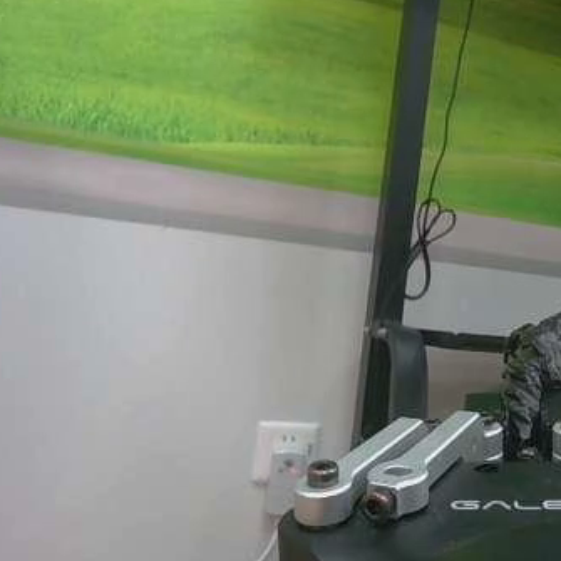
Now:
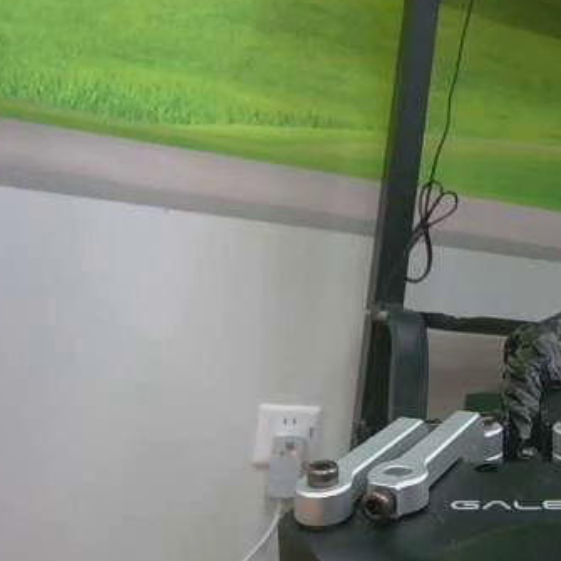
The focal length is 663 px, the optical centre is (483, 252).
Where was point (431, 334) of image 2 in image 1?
[430, 351]
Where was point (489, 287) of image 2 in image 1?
[487, 302]
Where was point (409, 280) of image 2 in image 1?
[407, 297]
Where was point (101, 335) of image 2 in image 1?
[100, 354]
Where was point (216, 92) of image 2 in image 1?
[215, 111]
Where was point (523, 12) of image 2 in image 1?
[518, 29]
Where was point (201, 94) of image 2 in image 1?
[200, 113]
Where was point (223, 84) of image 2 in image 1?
[222, 102]
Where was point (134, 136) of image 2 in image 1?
[133, 155]
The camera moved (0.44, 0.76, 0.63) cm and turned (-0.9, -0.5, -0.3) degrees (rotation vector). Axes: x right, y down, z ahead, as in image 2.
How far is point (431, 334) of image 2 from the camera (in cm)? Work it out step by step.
In image 1: (430, 351)
Lens distortion: small
Without the rotation = (430, 351) rotated by (0.9, 0.5, 0.3) degrees = (435, 340)
Disparity in y = 340 − 334 = 6 px, too small to triangulate
Estimated depth ≈ 102.3 cm
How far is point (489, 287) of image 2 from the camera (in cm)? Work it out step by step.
In image 1: (487, 302)
Lens distortion: small
Without the rotation = (487, 302) rotated by (0.9, 0.5, 0.3) degrees = (493, 292)
Disparity in y = 292 − 287 = 5 px, too small to triangulate
Estimated depth ≈ 106.6 cm
